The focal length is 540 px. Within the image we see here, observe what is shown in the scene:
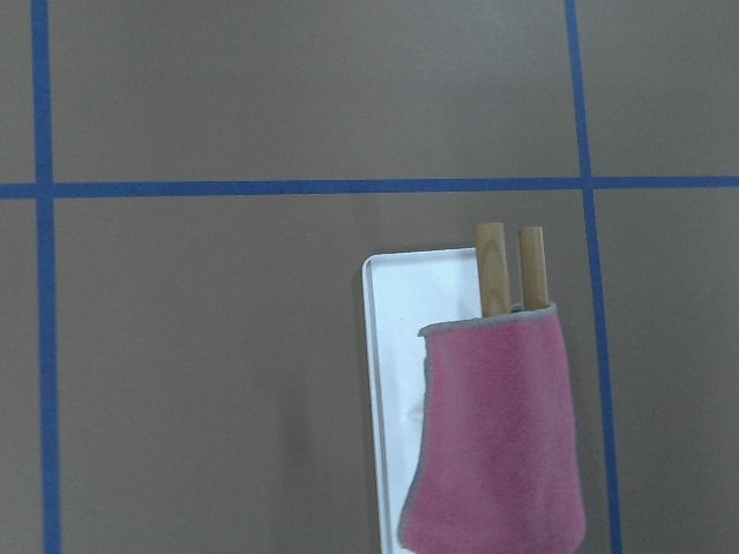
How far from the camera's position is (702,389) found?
0.460m

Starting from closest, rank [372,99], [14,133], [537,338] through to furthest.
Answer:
[537,338] < [14,133] < [372,99]

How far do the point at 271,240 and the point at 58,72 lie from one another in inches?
6.92

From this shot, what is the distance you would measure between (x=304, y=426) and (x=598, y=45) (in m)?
0.395

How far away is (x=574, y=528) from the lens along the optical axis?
283 mm

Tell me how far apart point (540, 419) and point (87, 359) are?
0.912 ft

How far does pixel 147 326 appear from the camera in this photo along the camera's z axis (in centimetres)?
35.4

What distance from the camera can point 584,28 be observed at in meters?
0.455

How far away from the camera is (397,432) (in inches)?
15.36

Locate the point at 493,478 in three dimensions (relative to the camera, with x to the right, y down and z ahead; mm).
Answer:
(63, 101, 274)

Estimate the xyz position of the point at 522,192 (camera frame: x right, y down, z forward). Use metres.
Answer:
(0.122, -0.070, 0.429)

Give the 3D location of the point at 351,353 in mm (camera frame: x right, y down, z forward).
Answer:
(-13, 53, 386)

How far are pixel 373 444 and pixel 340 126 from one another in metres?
0.233

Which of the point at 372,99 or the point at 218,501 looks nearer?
the point at 218,501

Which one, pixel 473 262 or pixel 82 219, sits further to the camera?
pixel 473 262

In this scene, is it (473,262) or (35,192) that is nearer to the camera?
(35,192)

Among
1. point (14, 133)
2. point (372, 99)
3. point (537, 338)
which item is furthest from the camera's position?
point (372, 99)

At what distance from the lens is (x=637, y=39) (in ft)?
1.534

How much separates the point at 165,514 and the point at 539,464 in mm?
239

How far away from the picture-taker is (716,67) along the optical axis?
48.7 centimetres

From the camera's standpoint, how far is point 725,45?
49.2 cm

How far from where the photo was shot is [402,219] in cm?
40.3

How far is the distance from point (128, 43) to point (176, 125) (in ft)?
0.207
